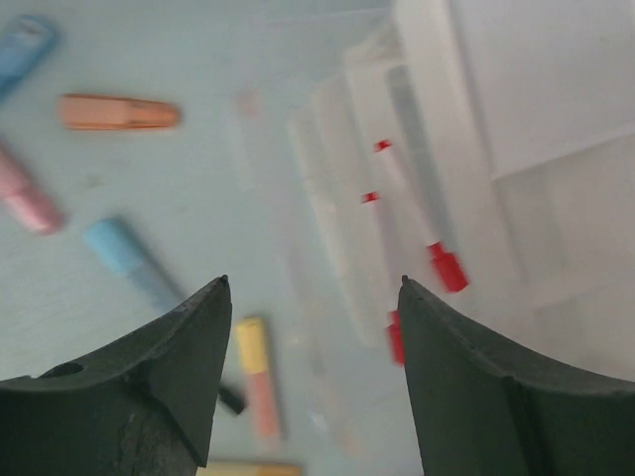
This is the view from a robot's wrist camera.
**How far away from the viewer does the red-capped marker at (413, 214) sit? No need to be exact. Don't use digits.**
Twenty-six centimetres.

**in the picture how much farther away the point at (263, 90) is than the point at (461, 165)
No need to be exact. Don't use digits.**
Nineteen centimetres.

**So is the point at (211, 94) further from the camera than 60 centimetres, would you say?**
No.

**Say the depth of the point at (187, 451). No need to be exact. Don't use digits.**
Ten centimetres.

**Compared with the point at (393, 123), is the point at (278, 347) closer to the camera?**
No.

**Find the distance between the point at (175, 239) and the camera. No need to be exact. Don't use digits.**
Thirty-six centimetres.

